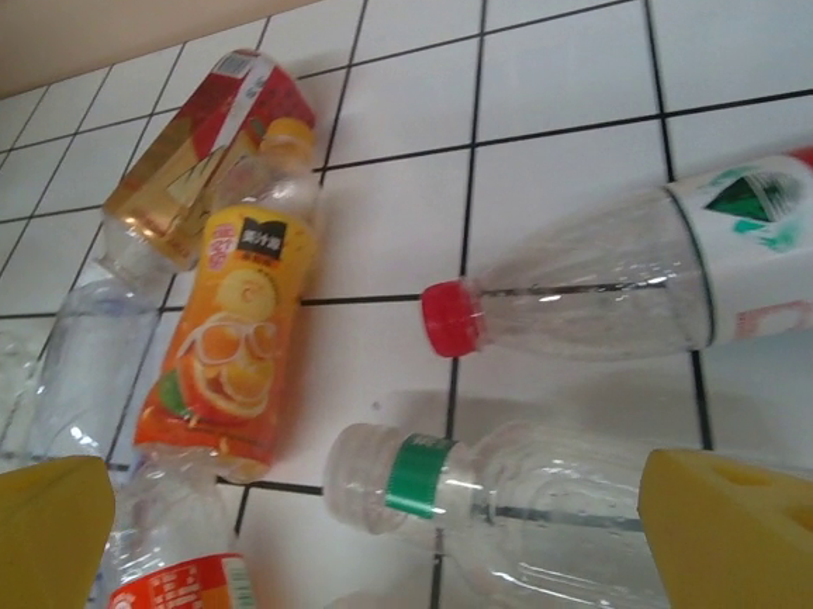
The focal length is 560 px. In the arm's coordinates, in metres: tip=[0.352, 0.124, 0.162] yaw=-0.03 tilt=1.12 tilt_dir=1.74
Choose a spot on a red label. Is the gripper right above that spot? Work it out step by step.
Red label: at (211, 581)
Going straight down, the gripper lands at: (520, 577)
Gap right in the image ≈ -0.114 m
Gap up in the image ≈ 0.003 m
Image right, in the arm's axes = (cos(yaw), sin(yaw)) = (cos(-0.03), sin(-0.03)) = (1.000, -0.030)
Image up, in the arm's axes = (-sin(yaw), cos(yaw)) = (0.030, 1.000)
Move = gap right * image right + gap up * image up = -0.114 * (1.000, -0.030) + 0.003 * (0.030, 1.000) = (-0.114, 0.006) m
Goal = tip + move = (0.352, 0.124) + (-0.114, 0.006) = (0.238, 0.130) m
Length of the move = sqrt((-0.114)^2 + 0.006^2) = 0.114 m
Lined up (within 0.02 m)? 0.114 >= 0.02, so no
